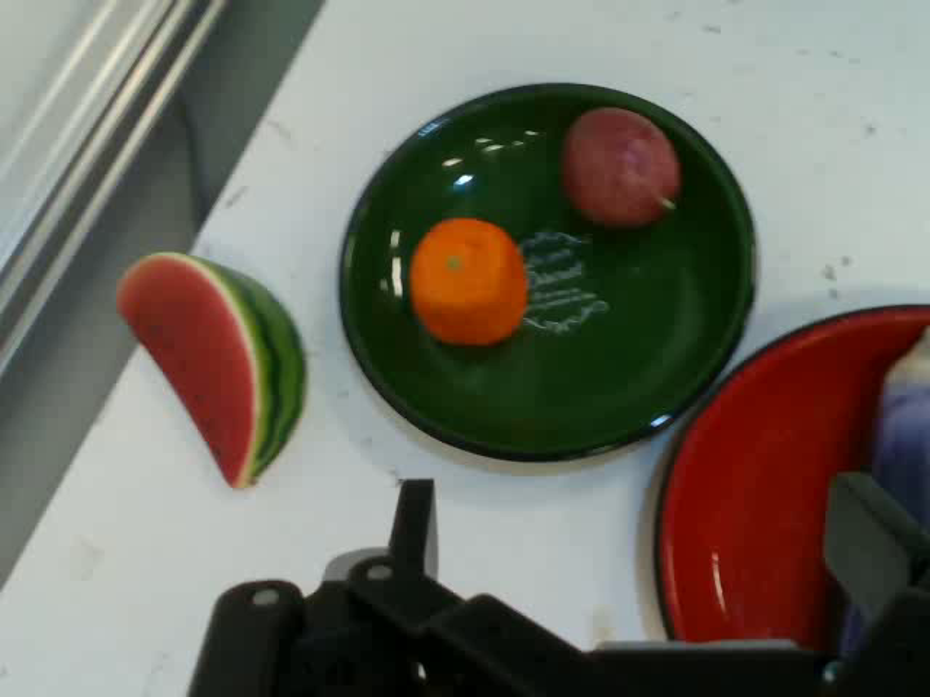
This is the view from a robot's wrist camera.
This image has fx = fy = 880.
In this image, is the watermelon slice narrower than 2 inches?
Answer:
No.
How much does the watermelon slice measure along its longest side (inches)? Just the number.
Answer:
4.9
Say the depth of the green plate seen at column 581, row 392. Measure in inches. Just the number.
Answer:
18.4
